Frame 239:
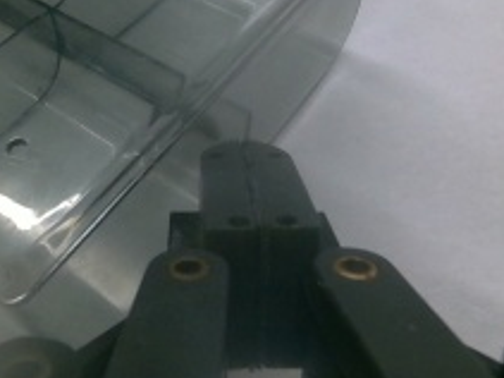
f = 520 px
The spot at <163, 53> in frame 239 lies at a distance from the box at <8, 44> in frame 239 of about 1.9 inches.
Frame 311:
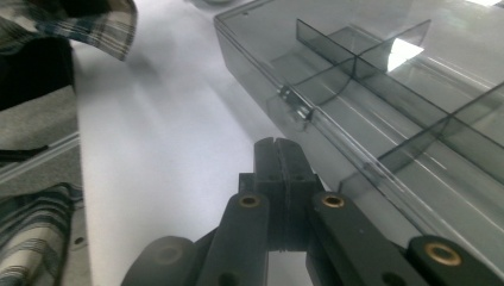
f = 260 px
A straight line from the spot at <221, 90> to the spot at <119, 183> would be 3.6 inches long.
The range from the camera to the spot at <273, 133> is 6.2 inches.
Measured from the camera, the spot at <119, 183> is 6.0 inches away.
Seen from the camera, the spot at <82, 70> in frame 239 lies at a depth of 5.7 inches.
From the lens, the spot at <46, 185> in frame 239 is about 5.0 inches away.
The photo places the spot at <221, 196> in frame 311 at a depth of 5.4 inches.
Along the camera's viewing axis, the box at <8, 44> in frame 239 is 5.9 inches out.
